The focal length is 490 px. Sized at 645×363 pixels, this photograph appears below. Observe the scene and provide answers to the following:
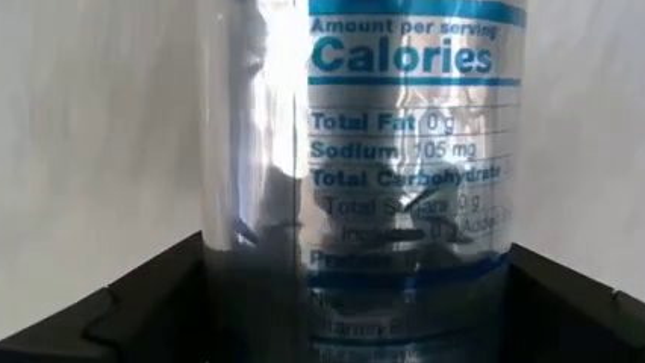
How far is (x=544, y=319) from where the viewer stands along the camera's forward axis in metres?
0.08

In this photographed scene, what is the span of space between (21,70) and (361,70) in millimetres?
89

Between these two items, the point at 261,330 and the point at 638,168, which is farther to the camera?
the point at 638,168

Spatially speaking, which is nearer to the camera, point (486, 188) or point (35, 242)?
point (486, 188)

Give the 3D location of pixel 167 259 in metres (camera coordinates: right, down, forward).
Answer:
(-0.027, 0.014, 0.085)

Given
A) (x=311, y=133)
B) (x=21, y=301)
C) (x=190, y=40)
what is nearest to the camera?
(x=311, y=133)

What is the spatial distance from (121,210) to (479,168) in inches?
3.60

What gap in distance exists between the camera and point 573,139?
124 millimetres

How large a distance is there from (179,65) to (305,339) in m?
0.07

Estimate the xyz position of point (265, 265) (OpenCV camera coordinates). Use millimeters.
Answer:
(-8, 12, 68)

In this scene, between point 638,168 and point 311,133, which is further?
point 638,168

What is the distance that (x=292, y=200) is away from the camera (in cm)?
6.5

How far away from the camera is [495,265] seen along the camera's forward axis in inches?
2.99

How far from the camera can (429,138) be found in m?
0.07

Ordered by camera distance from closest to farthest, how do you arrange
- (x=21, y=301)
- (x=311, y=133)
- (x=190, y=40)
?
(x=311, y=133)
(x=190, y=40)
(x=21, y=301)

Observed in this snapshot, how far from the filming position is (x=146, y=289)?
0.07 m

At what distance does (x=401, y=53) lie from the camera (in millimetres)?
62

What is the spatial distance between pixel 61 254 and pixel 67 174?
2.3 centimetres

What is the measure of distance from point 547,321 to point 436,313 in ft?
0.07

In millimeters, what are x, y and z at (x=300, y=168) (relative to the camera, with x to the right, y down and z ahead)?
(-3, -2, 64)

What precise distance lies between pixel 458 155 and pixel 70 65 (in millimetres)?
91

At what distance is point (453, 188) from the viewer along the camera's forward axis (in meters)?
0.07

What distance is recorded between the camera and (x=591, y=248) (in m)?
0.14
